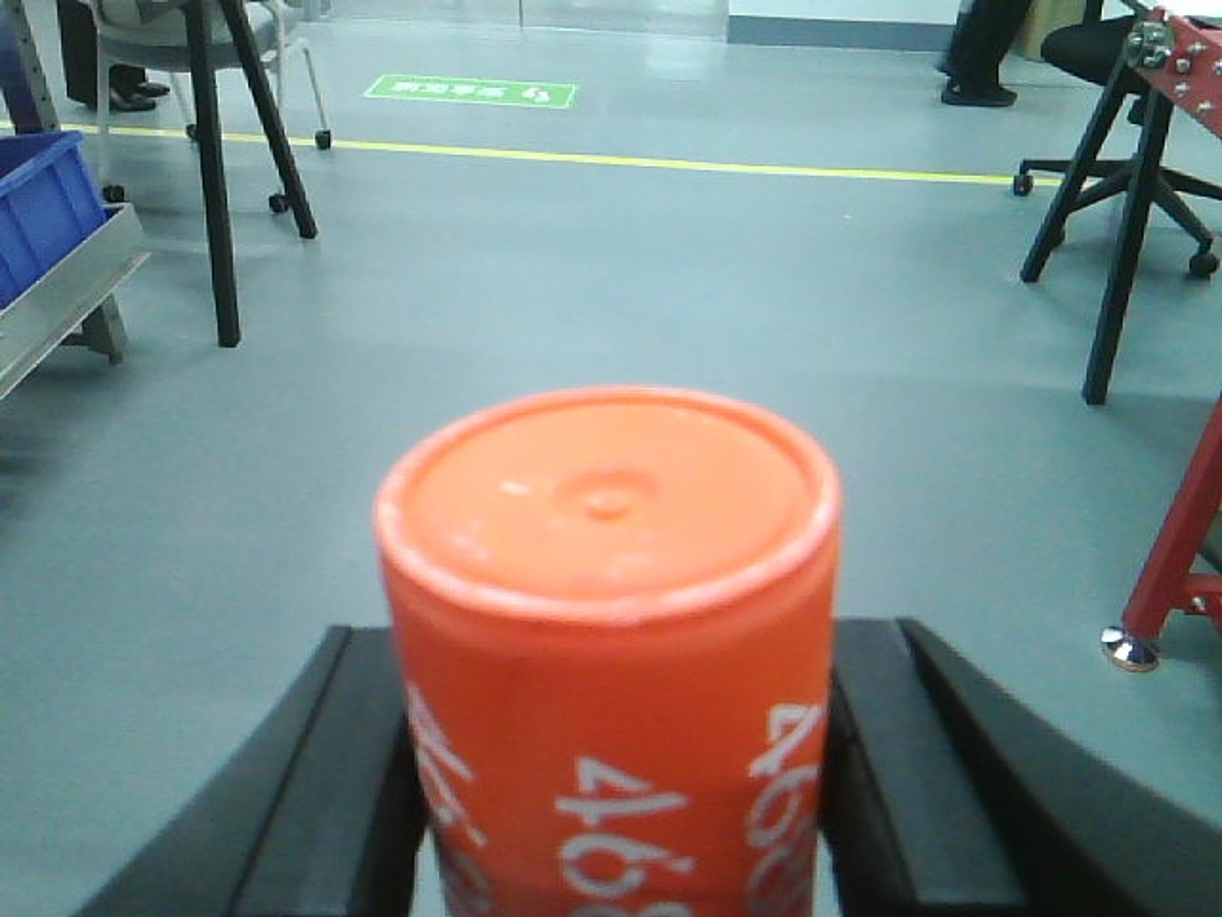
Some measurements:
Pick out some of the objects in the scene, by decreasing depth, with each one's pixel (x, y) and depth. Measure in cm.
blue plastic crate: [50, 201], 157.0 cm
red metal stand: [1180, 58], 137.2 cm
red metal stand: [1165, 583], 131.2 cm

